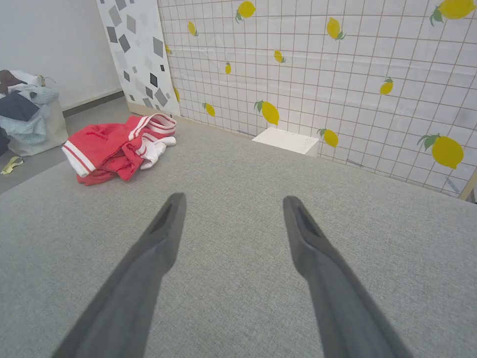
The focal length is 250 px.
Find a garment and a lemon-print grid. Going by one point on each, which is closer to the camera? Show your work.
Garment: pixel (107, 149), depth ~ 39.2 cm
Lemon-print grid: pixel (437, 60), depth ~ 60.3 cm
Compare the depths: 39.2 < 60.3
Answer: garment
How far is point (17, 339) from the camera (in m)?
0.229
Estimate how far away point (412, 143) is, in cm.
73.9
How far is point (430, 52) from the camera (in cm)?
60.6
